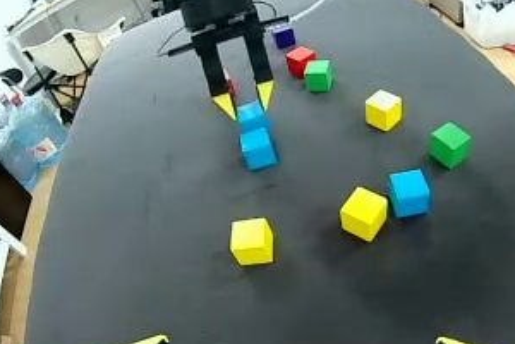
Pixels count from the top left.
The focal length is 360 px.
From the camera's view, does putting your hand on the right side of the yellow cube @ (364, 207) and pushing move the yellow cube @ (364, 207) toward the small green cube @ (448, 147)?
no
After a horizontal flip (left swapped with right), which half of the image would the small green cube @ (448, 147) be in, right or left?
left
